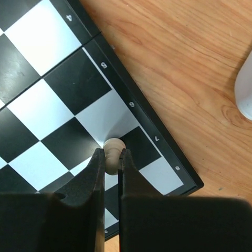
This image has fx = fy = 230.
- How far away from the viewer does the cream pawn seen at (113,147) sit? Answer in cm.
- 15 cm.
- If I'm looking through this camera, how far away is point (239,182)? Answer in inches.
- 8 in.
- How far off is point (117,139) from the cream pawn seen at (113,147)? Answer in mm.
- 10 mm.
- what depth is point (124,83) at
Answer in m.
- 0.15 m.
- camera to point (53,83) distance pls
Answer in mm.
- 143 mm.
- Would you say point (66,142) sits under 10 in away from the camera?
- Yep.
